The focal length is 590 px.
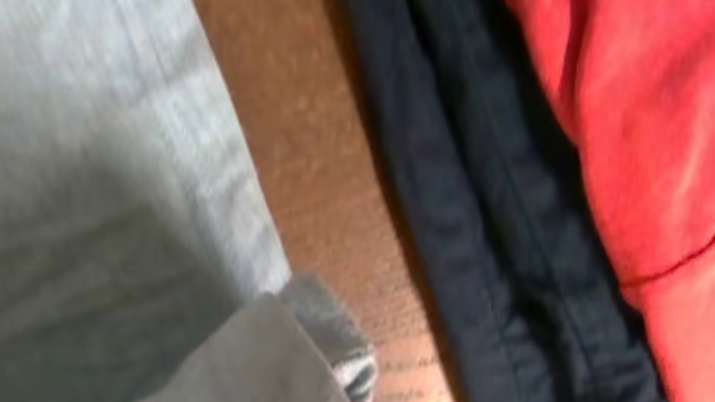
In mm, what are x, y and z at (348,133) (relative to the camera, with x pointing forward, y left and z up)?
(180, 3, 20)

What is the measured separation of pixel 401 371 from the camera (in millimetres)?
186

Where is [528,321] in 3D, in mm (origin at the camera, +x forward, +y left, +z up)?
(183, -51, -37)

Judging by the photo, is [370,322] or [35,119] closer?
[35,119]

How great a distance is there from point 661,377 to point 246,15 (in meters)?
0.156

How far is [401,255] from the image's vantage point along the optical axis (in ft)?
0.606

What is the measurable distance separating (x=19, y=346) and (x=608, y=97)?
0.176 meters

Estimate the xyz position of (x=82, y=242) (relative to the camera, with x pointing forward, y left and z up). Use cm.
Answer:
(16.1, 7.8, -1.2)

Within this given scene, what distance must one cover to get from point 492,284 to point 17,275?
0.138m

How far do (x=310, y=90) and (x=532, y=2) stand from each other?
0.064 metres

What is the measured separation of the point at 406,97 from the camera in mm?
174

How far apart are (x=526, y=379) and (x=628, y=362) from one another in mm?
29

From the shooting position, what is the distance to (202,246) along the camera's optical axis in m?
0.168

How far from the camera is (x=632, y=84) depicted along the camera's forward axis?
0.542 feet

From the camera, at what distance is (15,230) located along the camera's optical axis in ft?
0.515

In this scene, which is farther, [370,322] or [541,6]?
[370,322]

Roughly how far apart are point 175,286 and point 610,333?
0.404 feet

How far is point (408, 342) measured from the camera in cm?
18.6

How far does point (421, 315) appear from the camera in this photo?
0.187 m

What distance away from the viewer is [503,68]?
17.2cm
